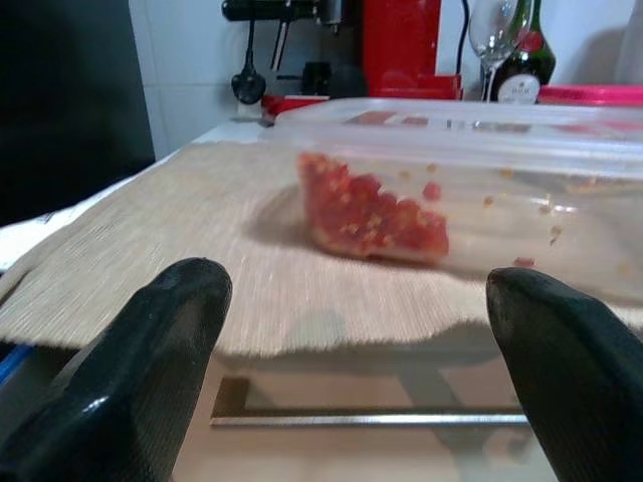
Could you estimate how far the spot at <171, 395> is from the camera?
I'd estimate 0.069 metres.
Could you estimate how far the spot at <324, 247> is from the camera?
I'd estimate 0.203 metres.
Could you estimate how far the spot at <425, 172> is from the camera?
I'd estimate 0.161 metres.
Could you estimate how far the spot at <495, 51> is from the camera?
I'd estimate 0.587 metres.
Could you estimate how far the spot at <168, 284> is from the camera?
I'd estimate 0.078 metres.
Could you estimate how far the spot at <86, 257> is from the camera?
I'd estimate 0.204 metres.
